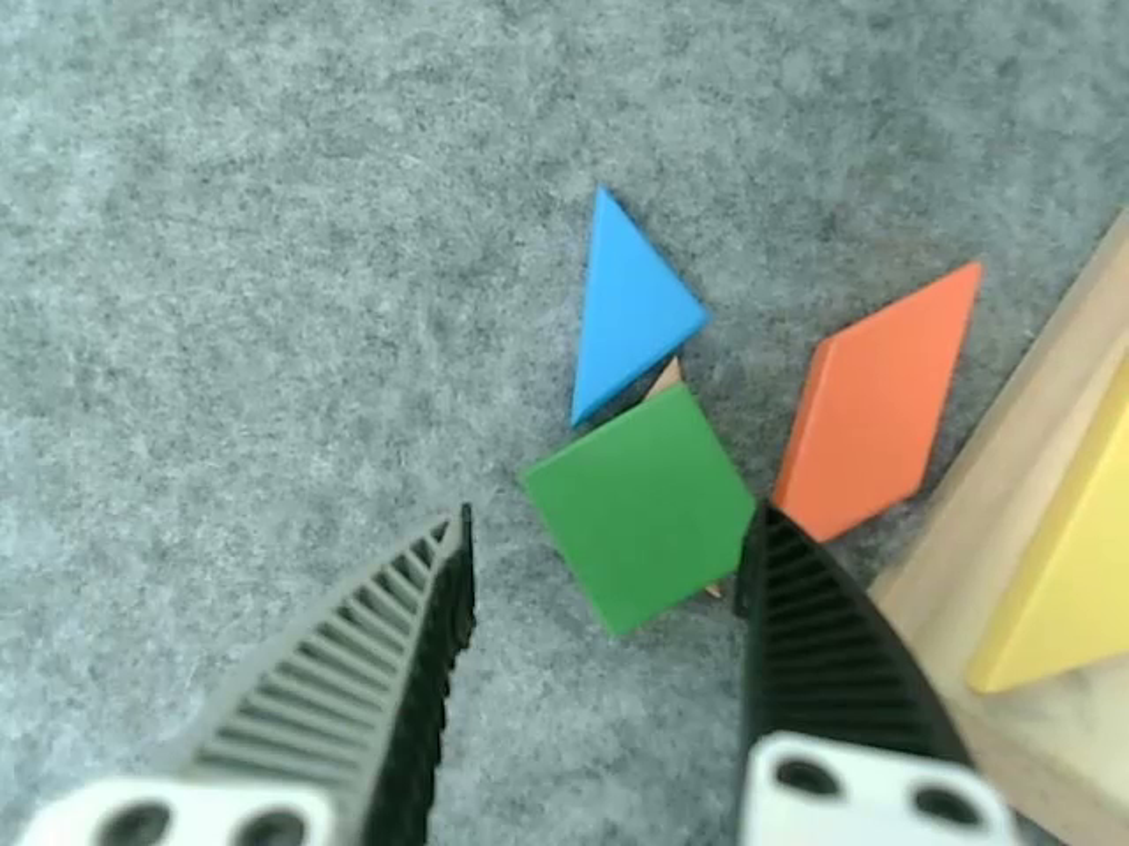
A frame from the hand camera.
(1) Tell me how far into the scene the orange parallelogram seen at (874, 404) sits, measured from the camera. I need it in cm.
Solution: 14.3 centimeters, roughly.
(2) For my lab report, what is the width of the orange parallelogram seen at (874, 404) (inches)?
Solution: The orange parallelogram seen at (874, 404): about 1.0 inches.
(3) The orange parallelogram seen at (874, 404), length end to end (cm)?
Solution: It comes to about 4.4 centimeters.
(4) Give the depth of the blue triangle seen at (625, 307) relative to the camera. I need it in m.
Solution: It's 0.140 meters away.
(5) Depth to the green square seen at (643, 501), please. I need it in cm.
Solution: Close to 13.4 centimeters.
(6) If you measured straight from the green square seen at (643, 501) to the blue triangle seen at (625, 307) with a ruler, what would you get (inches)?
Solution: Roughly 1.3 inches.
